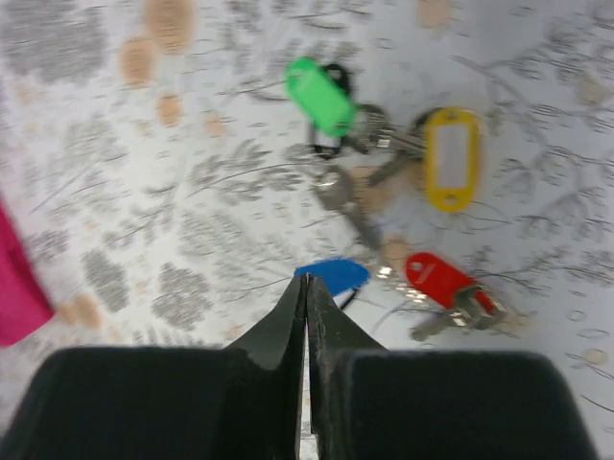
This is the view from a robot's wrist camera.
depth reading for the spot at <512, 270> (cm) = 18
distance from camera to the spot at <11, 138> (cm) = 34
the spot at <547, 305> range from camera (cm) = 18
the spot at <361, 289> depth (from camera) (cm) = 22
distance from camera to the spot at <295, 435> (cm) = 7
